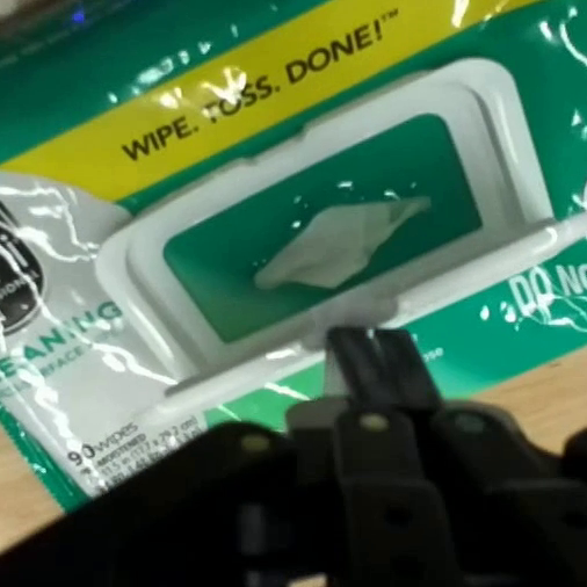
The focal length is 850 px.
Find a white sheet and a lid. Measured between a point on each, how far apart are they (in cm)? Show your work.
White sheet: at (345, 244), depth ≈ 21.5 cm
Lid: at (456, 281), depth ≈ 20.7 cm
Difference in the image plane ≈ 2.8 cm
Depth difference = 21.5 - 20.7 = 0.8 cm
Total distance = √(difference in the image plane² + depth difference²) = √(2.8² + 0.8²) = 2.9 cm
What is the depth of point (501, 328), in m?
0.242
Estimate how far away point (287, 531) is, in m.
0.123
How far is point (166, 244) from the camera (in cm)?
21.5
